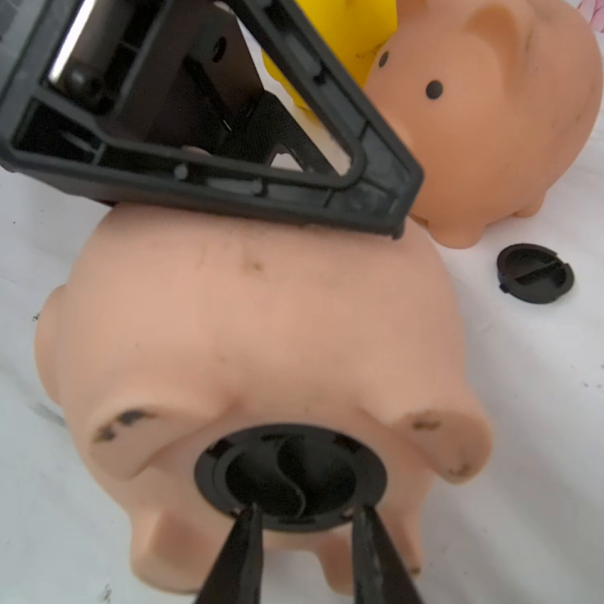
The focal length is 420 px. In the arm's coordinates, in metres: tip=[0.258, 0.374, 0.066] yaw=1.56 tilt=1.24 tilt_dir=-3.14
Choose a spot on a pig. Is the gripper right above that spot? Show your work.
Pig: at (483, 85)
Going straight down, the gripper lands at: (307, 543)
Error right in the image ≈ 0.069 m
Error up in the image ≈ 0.138 m
Image right, in the arm's axes = (cos(yaw), sin(yaw)) = (cos(1.56), sin(1.56)) = (0.011, 1.000)
Image up, in the arm's axes = (-sin(yaw), cos(yaw)) = (-1.000, 0.011)
Move = error right · image right + error up · image up = 0.069 · (0.011, 1.000) + 0.138 · (-1.000, 0.011) = (-0.137, 0.071) m
Goal = tip + move = (0.258, 0.374) + (-0.137, 0.071) = (0.121, 0.445) m
Length of the move = √((-0.137)² + 0.071²) = 0.154 m
Lined up (within 0.02 m)? 0.154 ≥ 0.02, so no
